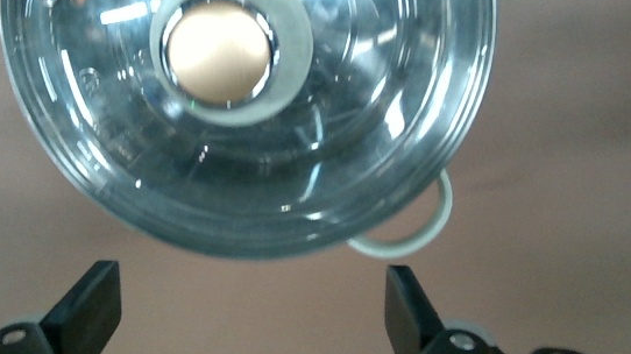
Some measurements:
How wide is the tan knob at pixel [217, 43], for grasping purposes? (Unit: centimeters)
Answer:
That'd be about 4 cm.
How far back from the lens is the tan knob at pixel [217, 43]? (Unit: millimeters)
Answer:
Roughly 163 mm.
